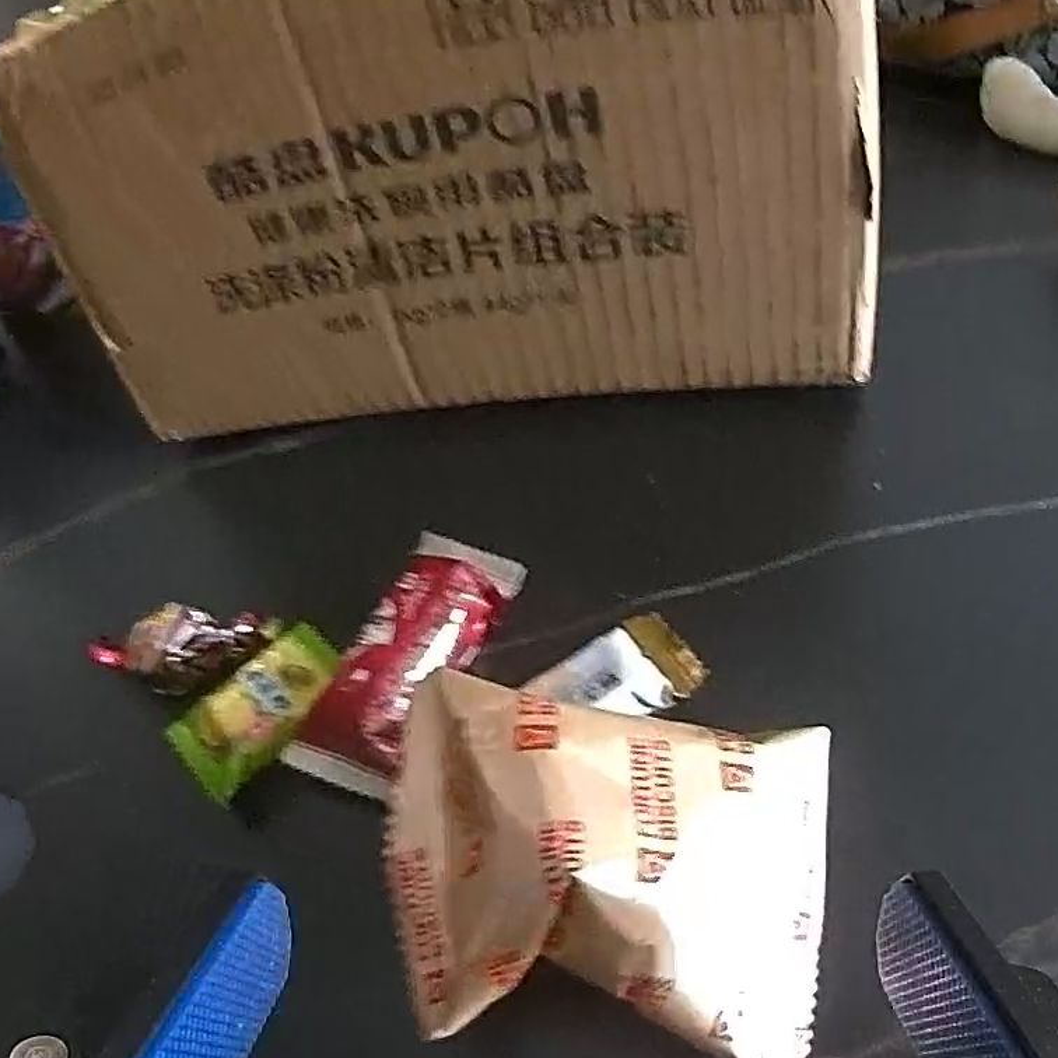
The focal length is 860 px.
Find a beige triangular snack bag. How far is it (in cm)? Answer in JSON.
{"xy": [615, 864], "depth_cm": 12.9}
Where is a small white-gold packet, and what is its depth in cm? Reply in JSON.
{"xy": [622, 668], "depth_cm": 18.2}
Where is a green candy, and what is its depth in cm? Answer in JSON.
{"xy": [258, 703], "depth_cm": 19.2}
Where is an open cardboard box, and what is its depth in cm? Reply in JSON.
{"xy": [461, 150], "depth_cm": 18.1}
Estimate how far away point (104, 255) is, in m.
0.21
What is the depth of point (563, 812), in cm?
13.4
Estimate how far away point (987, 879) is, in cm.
15.1
